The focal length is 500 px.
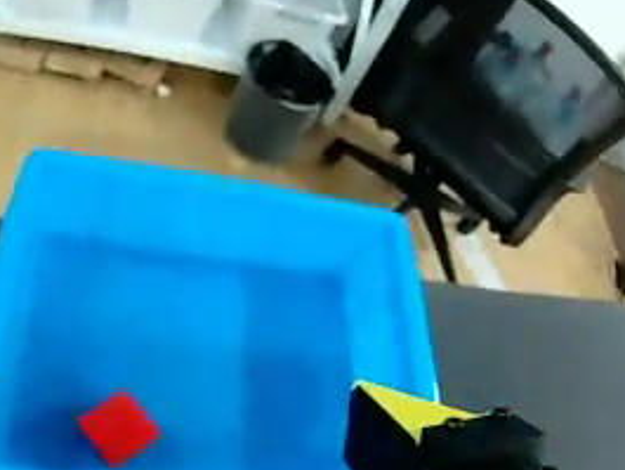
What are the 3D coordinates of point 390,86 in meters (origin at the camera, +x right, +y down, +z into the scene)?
(0.195, -0.340, 1.133)

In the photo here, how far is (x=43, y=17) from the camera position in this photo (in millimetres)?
1131

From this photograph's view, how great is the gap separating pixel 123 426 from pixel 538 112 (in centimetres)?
99.1

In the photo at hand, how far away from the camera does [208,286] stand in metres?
0.306

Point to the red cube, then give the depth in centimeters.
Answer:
[116,426], 21.2 centimeters

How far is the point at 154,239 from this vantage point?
0.956 feet

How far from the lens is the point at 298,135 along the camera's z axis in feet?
4.345

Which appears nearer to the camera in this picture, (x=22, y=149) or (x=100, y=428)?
(x=100, y=428)

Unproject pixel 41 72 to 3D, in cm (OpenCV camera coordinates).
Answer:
(-78.1, -48.7, 125.3)

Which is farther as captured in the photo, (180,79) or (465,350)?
(180,79)

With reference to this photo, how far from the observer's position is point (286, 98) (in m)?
1.368

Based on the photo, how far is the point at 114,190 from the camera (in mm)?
250

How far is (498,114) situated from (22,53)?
1274 mm

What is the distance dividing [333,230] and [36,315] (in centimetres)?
18.3

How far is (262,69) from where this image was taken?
1.311 meters

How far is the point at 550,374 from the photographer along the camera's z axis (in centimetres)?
42.0

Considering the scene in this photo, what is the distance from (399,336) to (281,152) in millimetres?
1127

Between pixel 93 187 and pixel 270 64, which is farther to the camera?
pixel 270 64
